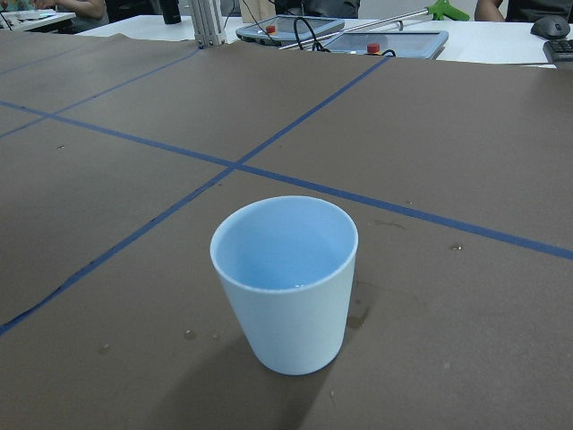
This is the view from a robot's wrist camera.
<question>How about the blue cup, does it exceed 0.1 metres across? (Y/N)</question>
<answer>N</answer>
<question>What is the maximum extent of the blue cup?</question>
<answer>about 0.100 metres</answer>
<question>Estimate the distance between the camera and the blue cup.</question>
<answer>about 0.252 metres</answer>
